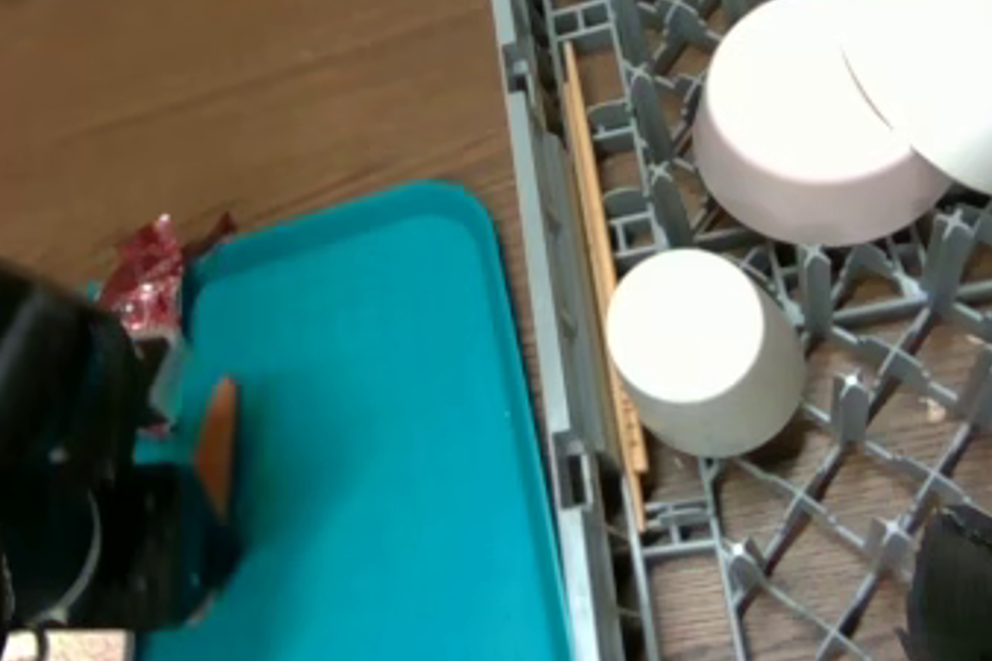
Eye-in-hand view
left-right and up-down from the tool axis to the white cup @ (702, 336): Right by 86 mm, then down by 112 mm.
